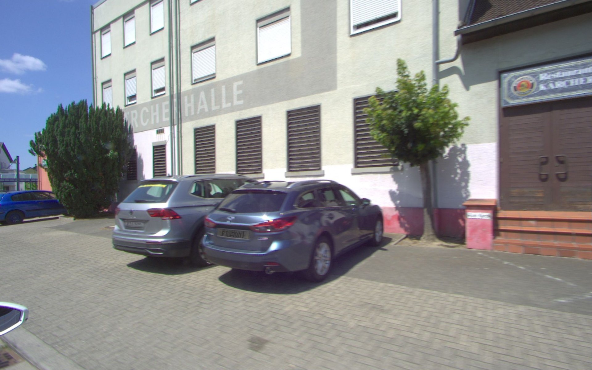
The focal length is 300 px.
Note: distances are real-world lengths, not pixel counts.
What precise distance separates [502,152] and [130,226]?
26.8ft

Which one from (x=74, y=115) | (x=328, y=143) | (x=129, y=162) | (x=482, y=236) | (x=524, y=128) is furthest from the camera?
(x=129, y=162)

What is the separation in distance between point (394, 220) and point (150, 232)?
20.2 feet

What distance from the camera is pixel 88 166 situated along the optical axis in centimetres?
1373

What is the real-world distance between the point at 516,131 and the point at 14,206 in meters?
18.8

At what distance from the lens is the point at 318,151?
31.9ft

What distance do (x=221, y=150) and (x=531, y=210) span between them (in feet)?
32.9

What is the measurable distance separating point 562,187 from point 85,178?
55.1 ft

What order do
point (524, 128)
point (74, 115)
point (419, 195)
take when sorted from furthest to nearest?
point (74, 115)
point (419, 195)
point (524, 128)

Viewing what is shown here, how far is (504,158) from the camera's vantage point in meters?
7.12

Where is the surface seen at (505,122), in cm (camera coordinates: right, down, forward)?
(491, -153, 712)

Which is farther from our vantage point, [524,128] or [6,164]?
[6,164]

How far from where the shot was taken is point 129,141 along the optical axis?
51.7 feet

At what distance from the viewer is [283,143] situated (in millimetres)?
10459

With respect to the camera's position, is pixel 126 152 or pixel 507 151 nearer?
pixel 507 151

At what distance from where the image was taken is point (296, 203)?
169 inches

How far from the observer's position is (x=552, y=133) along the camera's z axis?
21.7 feet

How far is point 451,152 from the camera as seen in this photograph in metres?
7.68

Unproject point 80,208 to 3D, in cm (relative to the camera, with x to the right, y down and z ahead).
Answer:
(-1008, 79, 1412)

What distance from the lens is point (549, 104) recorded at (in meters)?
6.67

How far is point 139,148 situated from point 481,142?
1470cm

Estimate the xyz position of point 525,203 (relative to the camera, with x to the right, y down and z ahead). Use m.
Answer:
(5.24, 0.27, 6.93)

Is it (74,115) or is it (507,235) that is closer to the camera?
(507,235)
